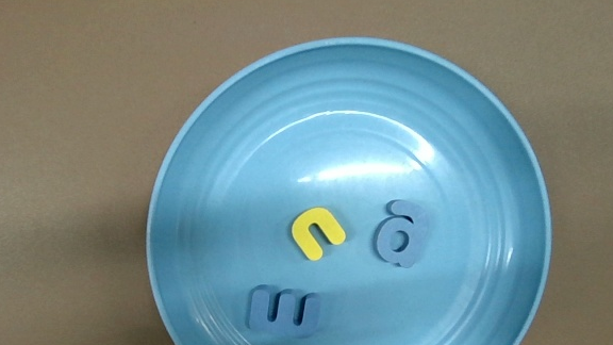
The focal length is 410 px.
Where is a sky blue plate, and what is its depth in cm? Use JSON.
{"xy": [473, 325], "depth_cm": 21.9}
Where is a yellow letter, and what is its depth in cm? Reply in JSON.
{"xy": [302, 230], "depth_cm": 21.0}
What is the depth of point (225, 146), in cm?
20.5
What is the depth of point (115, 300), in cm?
22.4
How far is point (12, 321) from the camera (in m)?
0.22
